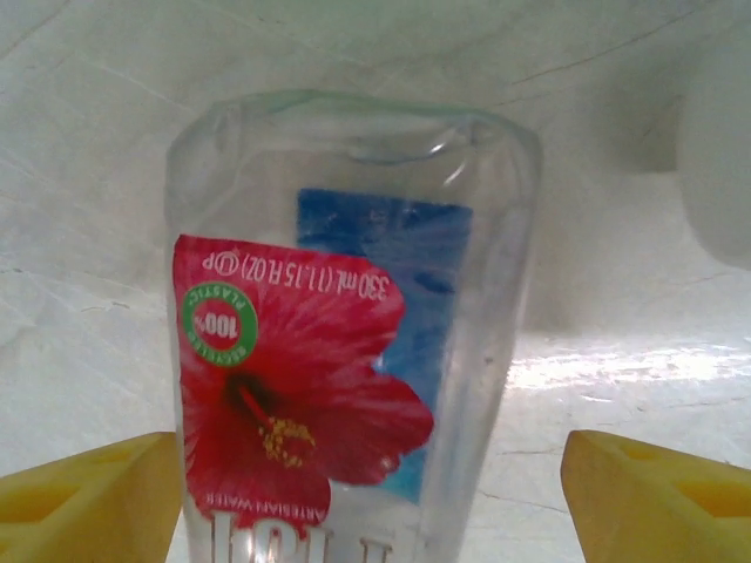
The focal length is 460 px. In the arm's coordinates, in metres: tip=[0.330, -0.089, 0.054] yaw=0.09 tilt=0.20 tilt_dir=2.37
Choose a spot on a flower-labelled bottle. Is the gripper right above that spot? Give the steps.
Flower-labelled bottle: pixel (350, 231)
Going straight down, the gripper lands at: (372, 457)
Gap right in the image ≈ -0.001 m
Gap up in the image ≈ 0.049 m
Image right, in the arm's axes = (cos(yaw), sin(yaw)) = (cos(0.09), sin(0.09)) = (0.996, 0.090)
Image up, in the arm's axes = (-sin(yaw), cos(yaw)) = (-0.090, 0.996)
Move = gap right × image right + gap up × image up = -0.001 × (0.996, 0.090) + 0.049 × (-0.090, 0.996) = (-0.005, 0.049) m
Goal = tip + move = (0.330, -0.089) + (-0.005, 0.049) = (0.325, -0.040) m
Length of the move = √((-0.005)² + 0.049²) = 0.049 m
Lined up (within 0.02 m)? 0.049 ≥ 0.02, so no
